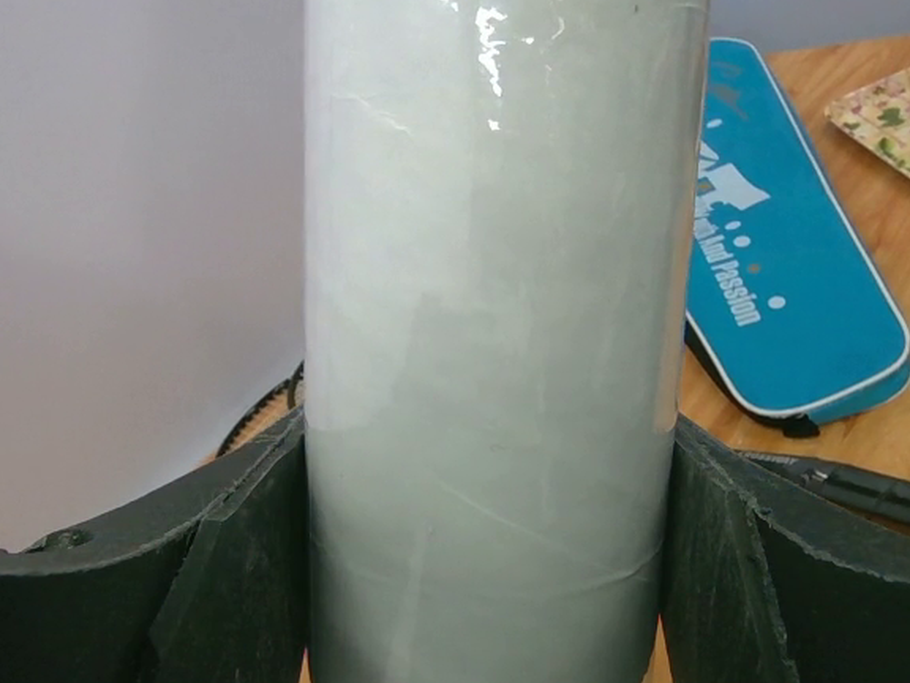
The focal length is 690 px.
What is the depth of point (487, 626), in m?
0.099
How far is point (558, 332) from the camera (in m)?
0.091
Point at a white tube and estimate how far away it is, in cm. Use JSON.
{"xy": [509, 62], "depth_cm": 8.4}
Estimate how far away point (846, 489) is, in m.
0.327
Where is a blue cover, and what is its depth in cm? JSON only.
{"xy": [797, 323], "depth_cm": 42.6}
